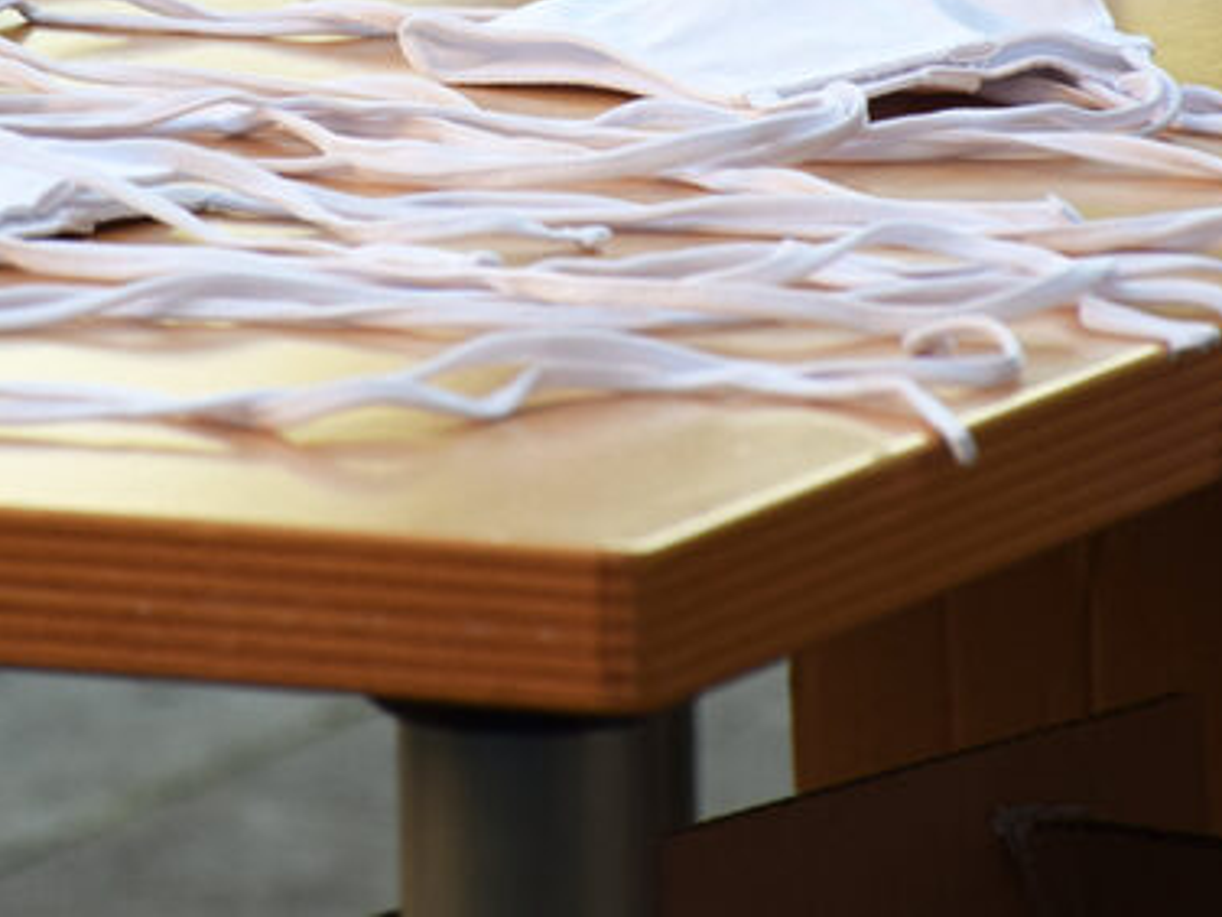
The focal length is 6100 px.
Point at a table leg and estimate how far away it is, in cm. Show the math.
Location: (537, 811)
Endpoints: (401, 821), (693, 801)
Size in pixels = √((693 − 401)² + (821 − 801)²) = 293 px
True size ≈ 5.8 cm
Distance from the camera = focal length × true size / size in pixels = 6100 × 5.8 / 293 = 120.8 cm
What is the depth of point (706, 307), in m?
1.205
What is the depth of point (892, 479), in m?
1.138
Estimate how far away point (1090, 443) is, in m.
1.172
